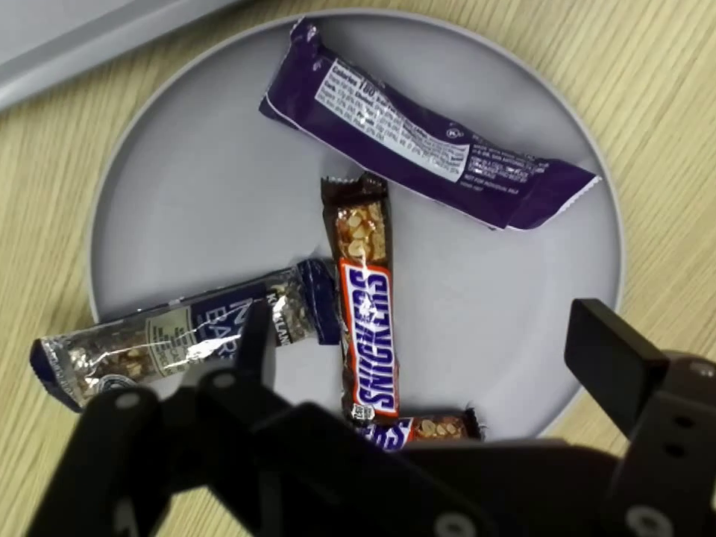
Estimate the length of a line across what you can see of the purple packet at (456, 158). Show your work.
Actual size: about 14.2 cm
Edges: (281, 63), (556, 213)
Size in the image = sqrt((556 - 281)^2 + (213 - 63)^2) = 313 px
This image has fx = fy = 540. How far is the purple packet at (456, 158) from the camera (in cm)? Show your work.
Distance = focal length * actual size / size in the image = 540 * 14.2 / 313 = 24.5 cm
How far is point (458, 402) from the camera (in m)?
0.31
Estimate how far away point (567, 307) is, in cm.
28.2
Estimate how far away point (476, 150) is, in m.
0.23
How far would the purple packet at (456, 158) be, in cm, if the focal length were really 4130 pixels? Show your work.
Distance = focal length * actual size / size in the image = 4130 * 14.2 / 313 = 187.4 cm
